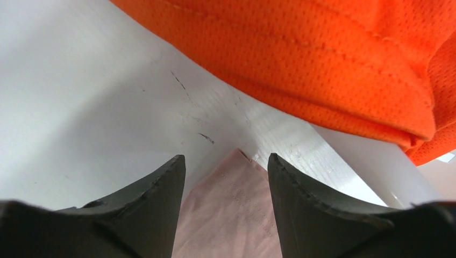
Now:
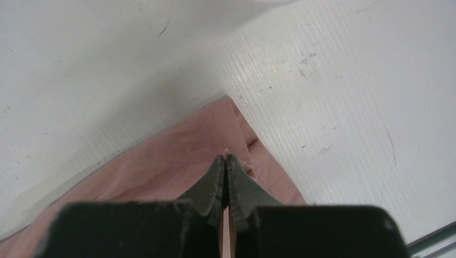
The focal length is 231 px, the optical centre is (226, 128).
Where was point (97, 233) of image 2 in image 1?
on the gripper
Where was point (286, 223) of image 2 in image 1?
on the gripper
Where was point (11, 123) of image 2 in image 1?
out of view
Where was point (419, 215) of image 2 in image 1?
out of view
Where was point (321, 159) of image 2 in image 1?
out of view
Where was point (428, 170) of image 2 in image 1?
out of view
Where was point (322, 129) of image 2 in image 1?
out of view
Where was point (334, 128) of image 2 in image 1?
out of view
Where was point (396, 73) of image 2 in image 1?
out of view
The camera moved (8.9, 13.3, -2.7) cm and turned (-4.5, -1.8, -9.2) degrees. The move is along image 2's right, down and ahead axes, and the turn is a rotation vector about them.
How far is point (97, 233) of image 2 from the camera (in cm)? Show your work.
Same point in image 1: it moves with the camera, so can't triangulate
Estimated depth ≈ 3.0 cm
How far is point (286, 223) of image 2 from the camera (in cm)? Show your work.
Same point in image 1: it moves with the camera, so can't triangulate
Estimated depth ≈ 3.0 cm
